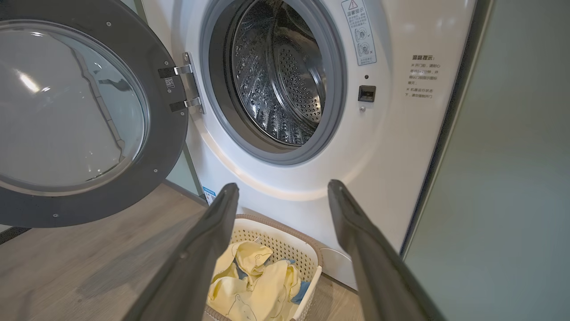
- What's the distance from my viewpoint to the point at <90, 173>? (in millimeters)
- around 424 mm
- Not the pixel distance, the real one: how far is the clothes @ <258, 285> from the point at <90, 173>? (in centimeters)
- around 41.5 cm
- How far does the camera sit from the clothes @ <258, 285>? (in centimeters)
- around 47.3 cm
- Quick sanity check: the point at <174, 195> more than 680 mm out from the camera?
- yep
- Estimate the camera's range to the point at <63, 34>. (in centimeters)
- around 32.6 cm
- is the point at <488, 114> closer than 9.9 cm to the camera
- nope
